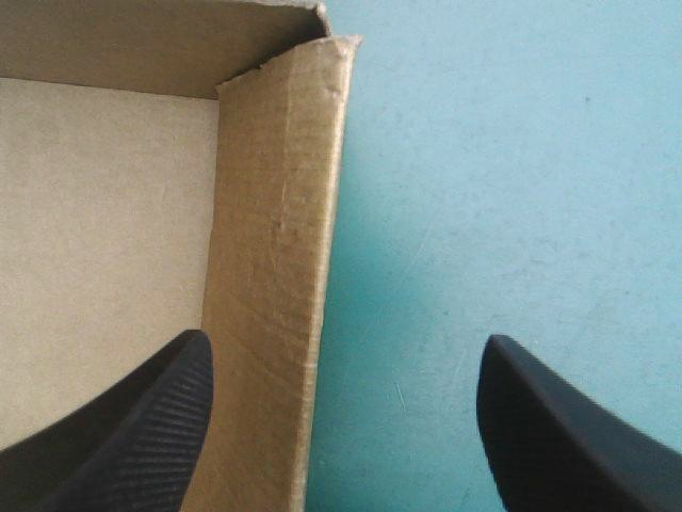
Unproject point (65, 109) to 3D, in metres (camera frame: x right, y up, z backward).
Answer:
(-0.118, 0.052, -0.229)

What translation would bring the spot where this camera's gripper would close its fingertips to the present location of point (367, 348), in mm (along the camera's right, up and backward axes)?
(11, -21, -118)

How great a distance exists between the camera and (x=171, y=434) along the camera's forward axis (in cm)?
9.7

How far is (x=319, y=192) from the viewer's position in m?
0.133

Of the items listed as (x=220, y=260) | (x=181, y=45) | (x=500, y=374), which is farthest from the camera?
(x=220, y=260)

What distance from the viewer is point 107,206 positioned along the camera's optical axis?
23.2 cm

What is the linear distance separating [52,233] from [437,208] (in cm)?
17.0

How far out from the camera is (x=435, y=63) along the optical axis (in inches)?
9.26

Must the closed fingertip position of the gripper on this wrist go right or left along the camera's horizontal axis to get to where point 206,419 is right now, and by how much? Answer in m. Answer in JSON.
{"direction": "left", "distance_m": 0.031}

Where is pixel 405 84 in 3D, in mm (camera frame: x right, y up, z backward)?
(29, 65, -235)

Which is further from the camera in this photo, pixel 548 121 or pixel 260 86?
pixel 548 121

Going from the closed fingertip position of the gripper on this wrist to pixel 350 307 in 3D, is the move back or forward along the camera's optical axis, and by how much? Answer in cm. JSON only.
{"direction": "forward", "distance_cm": 11.7}

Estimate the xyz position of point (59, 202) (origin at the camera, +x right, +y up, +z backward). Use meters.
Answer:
(-0.122, 0.013, -0.231)

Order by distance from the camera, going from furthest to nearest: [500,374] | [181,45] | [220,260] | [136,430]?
1. [220,260]
2. [181,45]
3. [500,374]
4. [136,430]

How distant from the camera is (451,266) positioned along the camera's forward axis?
239 mm

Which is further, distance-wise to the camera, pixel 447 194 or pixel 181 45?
pixel 447 194

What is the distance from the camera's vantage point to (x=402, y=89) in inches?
9.27

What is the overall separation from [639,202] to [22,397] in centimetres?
28.9

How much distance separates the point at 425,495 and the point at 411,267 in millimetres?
105

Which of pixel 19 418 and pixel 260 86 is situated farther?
pixel 19 418

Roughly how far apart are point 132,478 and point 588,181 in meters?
0.222

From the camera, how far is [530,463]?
0.093 metres

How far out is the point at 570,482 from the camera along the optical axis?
78 mm

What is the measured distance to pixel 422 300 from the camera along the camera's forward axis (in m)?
0.239

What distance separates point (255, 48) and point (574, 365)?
195 millimetres

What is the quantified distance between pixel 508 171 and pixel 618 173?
0.162ft

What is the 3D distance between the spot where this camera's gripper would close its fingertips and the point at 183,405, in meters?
0.037
